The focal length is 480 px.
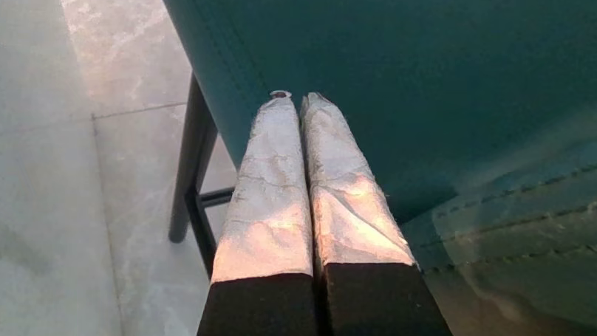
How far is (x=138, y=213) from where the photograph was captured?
2.598ft

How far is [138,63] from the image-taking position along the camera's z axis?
977mm

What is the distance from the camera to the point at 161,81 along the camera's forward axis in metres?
0.962

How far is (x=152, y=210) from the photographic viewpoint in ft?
2.629

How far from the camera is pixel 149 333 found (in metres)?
0.693

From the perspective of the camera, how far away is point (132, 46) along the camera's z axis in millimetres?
1002

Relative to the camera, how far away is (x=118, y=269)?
731 millimetres

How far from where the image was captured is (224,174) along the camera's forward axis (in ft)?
2.840
